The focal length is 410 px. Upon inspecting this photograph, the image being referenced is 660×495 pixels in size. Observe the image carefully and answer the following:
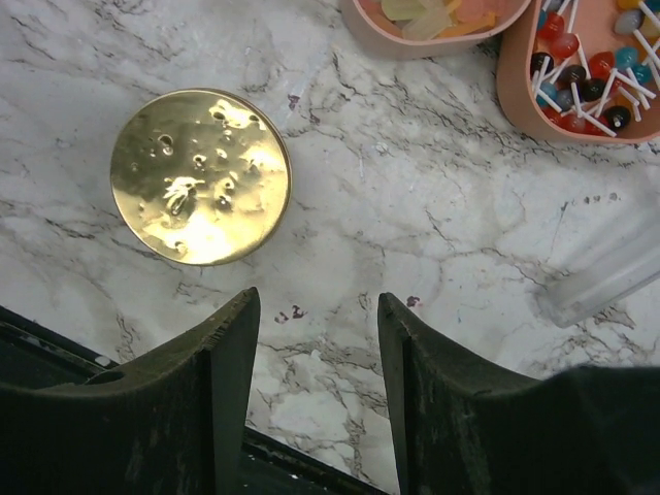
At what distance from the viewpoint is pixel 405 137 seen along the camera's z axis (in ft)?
0.85

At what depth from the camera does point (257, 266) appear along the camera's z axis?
26.8 centimetres

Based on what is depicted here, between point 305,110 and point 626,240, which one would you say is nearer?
point 305,110

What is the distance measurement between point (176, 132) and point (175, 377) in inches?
5.46

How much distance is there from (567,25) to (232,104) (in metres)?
0.21

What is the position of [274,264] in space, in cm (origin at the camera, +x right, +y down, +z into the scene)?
(-3.9, 0.9, 26.8)

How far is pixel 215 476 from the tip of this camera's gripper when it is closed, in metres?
0.07

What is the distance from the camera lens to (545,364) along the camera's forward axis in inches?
11.80

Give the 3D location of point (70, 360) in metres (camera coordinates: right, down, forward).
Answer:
(-0.179, 0.075, 0.273)

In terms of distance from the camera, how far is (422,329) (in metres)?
0.11

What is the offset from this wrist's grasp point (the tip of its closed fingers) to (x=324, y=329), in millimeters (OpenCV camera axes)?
(0, 35, 131)

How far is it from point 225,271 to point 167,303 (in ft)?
0.15

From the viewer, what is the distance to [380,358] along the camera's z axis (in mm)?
288

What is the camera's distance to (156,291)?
0.873ft

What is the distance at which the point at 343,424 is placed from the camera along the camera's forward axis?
297 mm

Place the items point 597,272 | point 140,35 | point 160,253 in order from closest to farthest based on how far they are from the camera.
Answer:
point 160,253, point 140,35, point 597,272

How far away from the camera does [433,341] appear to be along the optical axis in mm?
97

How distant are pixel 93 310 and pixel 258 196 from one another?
0.16 meters

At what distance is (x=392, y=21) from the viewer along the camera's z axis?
0.731ft

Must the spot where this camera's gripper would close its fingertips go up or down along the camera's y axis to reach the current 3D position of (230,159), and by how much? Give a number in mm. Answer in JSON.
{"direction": "up", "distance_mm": 62}

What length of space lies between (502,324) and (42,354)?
320 millimetres

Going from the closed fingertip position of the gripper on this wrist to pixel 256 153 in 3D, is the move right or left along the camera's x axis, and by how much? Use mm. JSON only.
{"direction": "left", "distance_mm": 30}

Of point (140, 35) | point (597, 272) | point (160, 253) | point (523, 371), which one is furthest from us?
point (523, 371)

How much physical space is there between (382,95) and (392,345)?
0.19m

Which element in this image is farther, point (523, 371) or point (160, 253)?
point (523, 371)

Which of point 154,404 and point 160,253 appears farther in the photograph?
point 160,253

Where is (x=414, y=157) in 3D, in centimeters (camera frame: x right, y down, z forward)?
(5.2, -6.0, 26.1)
